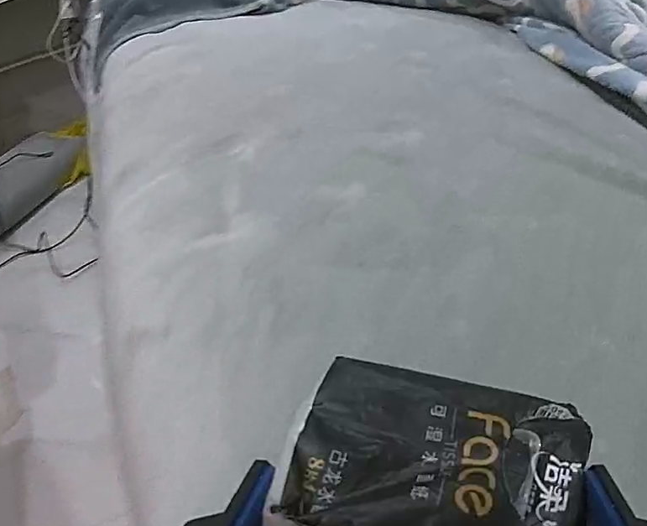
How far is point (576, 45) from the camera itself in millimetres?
591

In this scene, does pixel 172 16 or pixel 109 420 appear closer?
pixel 109 420

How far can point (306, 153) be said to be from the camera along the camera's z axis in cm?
36.5

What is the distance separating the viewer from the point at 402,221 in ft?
0.96

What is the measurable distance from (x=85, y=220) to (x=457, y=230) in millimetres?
1051

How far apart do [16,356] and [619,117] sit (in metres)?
0.98

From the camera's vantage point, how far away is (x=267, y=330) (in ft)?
0.76

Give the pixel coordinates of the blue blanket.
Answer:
(642, 9)

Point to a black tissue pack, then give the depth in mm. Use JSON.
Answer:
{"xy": [440, 479], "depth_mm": 99}

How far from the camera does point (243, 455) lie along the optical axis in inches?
7.19

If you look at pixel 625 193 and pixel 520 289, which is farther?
pixel 625 193

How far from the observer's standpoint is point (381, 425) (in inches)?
4.41

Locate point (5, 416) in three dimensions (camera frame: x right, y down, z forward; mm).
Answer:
(-535, 220, 704)

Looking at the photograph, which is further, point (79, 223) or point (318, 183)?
point (79, 223)

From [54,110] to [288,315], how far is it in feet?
5.49

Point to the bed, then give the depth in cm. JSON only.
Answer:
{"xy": [399, 185], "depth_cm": 32.5}

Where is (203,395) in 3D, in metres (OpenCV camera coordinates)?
(-0.052, 0.054, 0.210)

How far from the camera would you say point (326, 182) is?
0.33 meters

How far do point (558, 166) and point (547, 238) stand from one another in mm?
107

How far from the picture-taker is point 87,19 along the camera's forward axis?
3.961 ft
